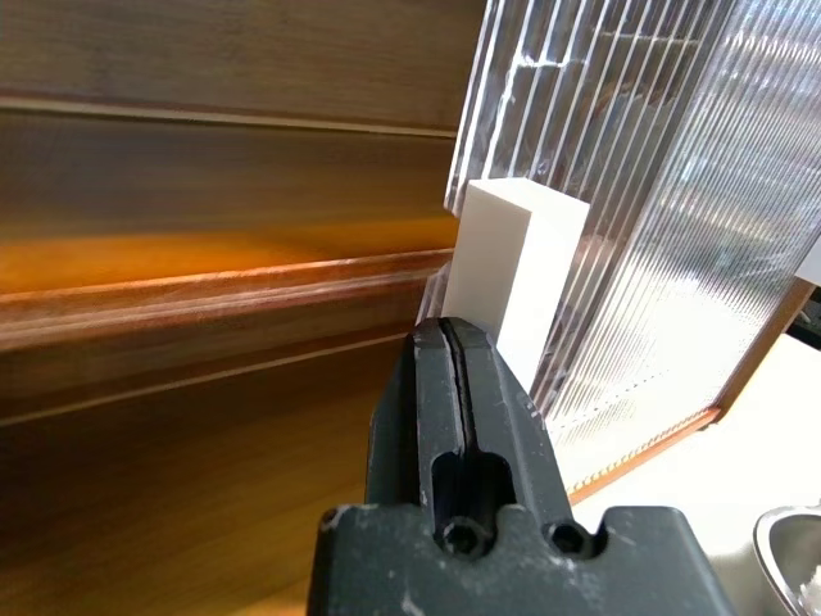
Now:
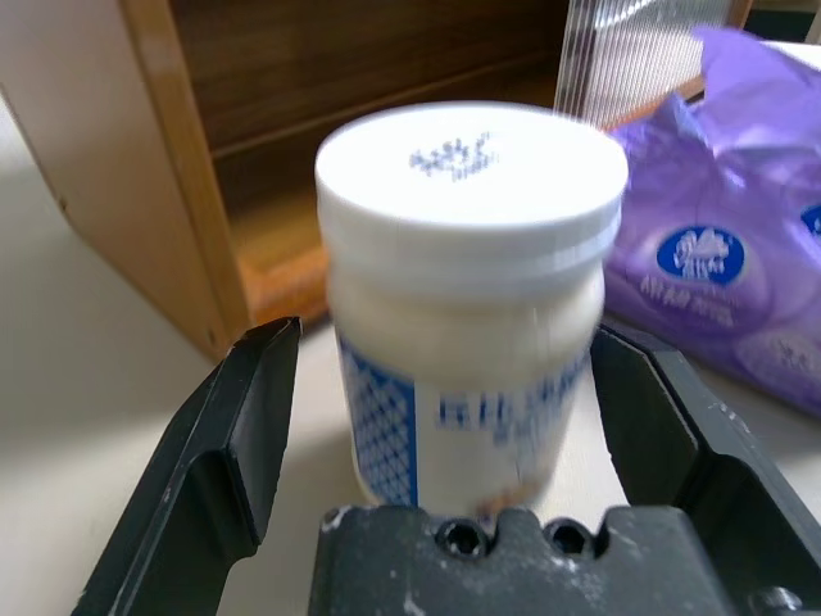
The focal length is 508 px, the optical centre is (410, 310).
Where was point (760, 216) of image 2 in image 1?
out of view
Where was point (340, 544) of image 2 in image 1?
on the gripper
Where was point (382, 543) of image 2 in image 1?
on the gripper
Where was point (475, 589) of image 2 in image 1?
on the gripper
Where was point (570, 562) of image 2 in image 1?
on the gripper
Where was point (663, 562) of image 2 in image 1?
on the gripper
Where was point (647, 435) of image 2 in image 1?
on the gripper
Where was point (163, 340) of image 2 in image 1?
out of view
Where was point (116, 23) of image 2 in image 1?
out of view
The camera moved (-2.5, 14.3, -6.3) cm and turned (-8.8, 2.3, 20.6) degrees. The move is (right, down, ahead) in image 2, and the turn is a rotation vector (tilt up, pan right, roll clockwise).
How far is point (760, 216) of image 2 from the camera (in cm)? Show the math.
In image 1: out of view, so can't triangulate
Depth: about 14.6 cm
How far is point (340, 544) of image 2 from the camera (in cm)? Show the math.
In image 1: it moves with the camera, so can't triangulate
Depth: about 5.9 cm
